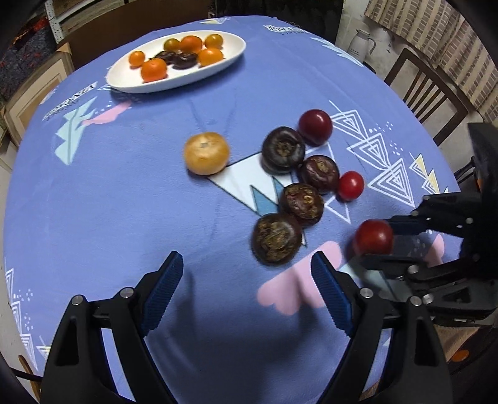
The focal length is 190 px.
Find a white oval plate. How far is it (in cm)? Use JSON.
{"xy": [121, 77], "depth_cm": 23.0}
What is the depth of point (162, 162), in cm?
18.4
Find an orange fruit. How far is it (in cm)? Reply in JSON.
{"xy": [154, 69], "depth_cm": 20.6}
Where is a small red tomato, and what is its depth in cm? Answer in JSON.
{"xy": [374, 237], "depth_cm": 12.5}
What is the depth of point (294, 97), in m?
0.236
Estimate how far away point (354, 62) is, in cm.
30.5
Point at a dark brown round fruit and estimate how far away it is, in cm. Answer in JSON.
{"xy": [277, 233], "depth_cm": 14.0}
